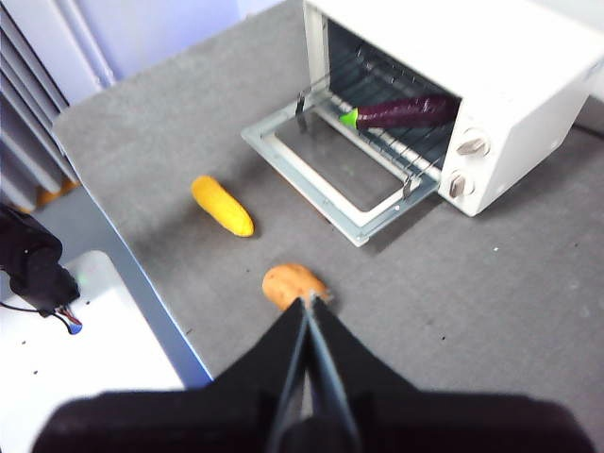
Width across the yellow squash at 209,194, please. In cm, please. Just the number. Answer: 4.1
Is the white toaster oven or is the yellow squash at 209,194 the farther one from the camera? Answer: yellow squash
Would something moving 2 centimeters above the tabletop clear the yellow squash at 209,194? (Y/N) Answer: N
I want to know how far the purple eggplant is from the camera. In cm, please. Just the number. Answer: 59.3
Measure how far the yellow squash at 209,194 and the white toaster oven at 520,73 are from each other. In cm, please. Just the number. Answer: 44.2
